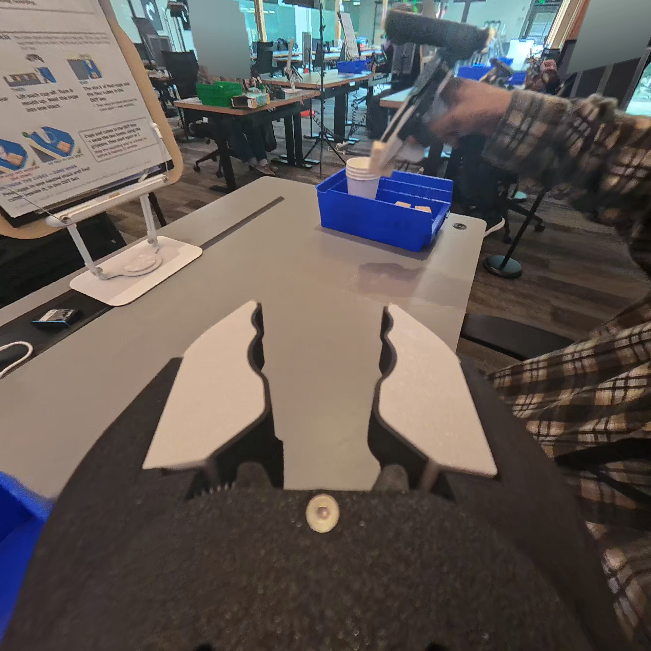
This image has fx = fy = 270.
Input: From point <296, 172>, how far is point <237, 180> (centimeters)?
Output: approx. 68.8 centimeters
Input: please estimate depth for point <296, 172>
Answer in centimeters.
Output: approx. 318.7 centimeters
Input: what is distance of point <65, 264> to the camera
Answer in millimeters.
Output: approx. 1158 millimeters
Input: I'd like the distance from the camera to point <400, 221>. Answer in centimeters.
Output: approx. 60.3 centimeters
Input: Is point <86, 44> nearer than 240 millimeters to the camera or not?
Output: no
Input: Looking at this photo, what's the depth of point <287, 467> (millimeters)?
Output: approx. 317 millimeters
